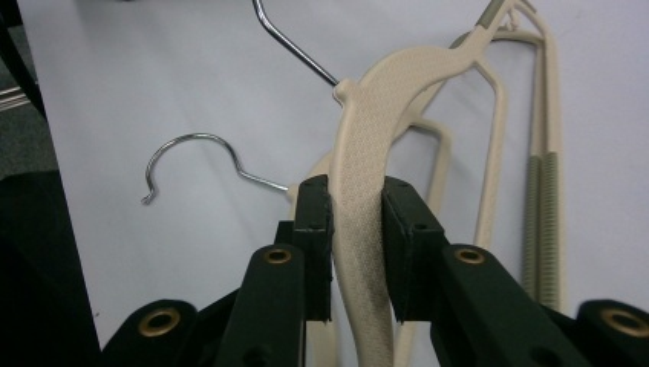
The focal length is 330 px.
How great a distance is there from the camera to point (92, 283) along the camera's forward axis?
14.3 cm

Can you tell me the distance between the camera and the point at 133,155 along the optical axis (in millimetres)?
181

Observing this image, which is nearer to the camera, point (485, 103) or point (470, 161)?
point (470, 161)

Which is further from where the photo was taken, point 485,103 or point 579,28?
point 579,28

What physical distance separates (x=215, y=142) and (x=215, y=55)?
0.257ft

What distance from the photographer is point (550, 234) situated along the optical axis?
0.161 metres

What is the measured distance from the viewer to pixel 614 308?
0.056 metres

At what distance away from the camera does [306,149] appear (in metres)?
0.189

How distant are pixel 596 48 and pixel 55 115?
38.1 cm

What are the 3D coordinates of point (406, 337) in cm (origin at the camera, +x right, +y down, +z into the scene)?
(3.3, 6.1, 13.1)

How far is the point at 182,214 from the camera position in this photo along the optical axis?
0.534 ft

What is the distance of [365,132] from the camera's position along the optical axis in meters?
0.087

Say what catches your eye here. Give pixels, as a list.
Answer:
- top cream hanger (368, 220)

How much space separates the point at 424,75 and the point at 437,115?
10.9 cm

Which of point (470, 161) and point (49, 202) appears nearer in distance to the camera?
point (470, 161)

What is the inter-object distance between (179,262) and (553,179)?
19.6cm

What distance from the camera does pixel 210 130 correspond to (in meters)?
0.193

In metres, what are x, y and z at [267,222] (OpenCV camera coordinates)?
(-0.028, 0.019, 0.163)
